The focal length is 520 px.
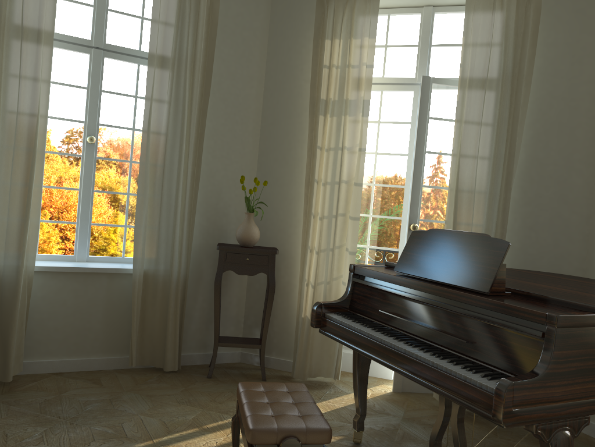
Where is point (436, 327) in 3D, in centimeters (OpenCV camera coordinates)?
(70, 52, 258)

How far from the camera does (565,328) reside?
2016 mm

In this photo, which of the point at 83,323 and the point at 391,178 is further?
the point at 391,178

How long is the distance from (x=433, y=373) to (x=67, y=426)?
2323mm

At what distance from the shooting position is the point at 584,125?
3967 mm

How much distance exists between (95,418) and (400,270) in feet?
7.20

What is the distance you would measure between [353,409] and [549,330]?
7.31ft

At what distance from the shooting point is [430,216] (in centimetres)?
441

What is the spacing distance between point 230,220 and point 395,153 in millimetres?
1628

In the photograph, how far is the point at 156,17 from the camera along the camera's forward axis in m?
4.17

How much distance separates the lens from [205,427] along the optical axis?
133 inches

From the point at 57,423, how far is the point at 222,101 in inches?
113

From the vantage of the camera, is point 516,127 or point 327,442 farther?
point 516,127

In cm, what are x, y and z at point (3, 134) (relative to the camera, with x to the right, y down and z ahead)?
(-215, -65, 377)

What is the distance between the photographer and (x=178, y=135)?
14.1 ft

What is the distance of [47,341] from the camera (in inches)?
162

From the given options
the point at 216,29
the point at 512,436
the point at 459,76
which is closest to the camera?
the point at 512,436

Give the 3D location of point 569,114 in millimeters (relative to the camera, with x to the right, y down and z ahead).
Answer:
(2111, -845, 3996)

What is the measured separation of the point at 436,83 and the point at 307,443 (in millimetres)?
3239

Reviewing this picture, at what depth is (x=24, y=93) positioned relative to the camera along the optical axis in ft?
12.4

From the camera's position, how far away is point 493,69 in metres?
4.01

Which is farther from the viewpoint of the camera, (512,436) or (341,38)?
(341,38)

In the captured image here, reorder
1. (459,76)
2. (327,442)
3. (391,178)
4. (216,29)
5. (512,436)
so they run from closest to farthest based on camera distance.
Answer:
(327,442)
(512,436)
(459,76)
(216,29)
(391,178)
